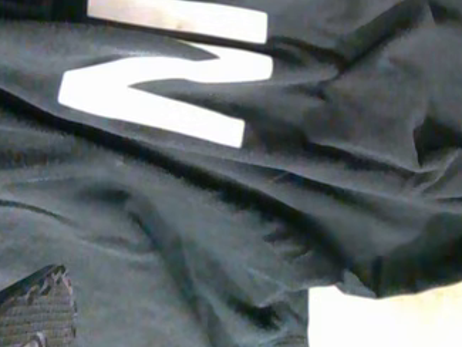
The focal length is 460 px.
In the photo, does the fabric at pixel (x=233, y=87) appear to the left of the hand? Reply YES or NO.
YES
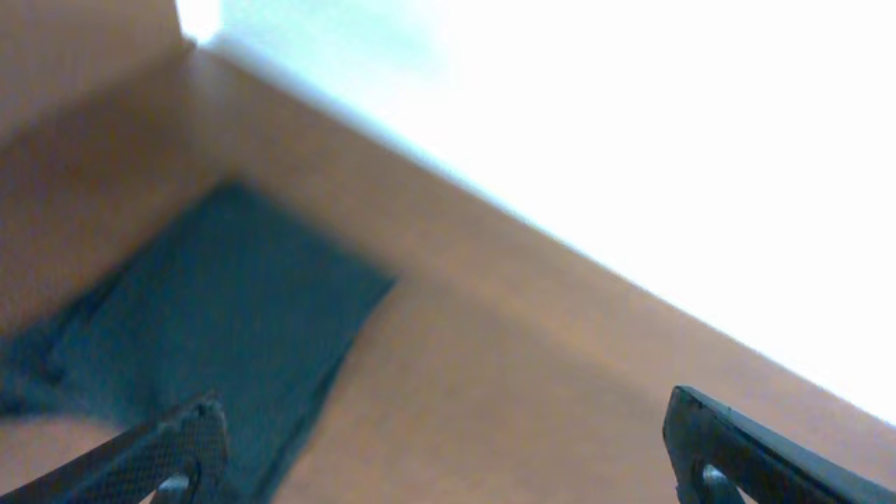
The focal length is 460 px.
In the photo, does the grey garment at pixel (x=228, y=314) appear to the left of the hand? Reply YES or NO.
YES
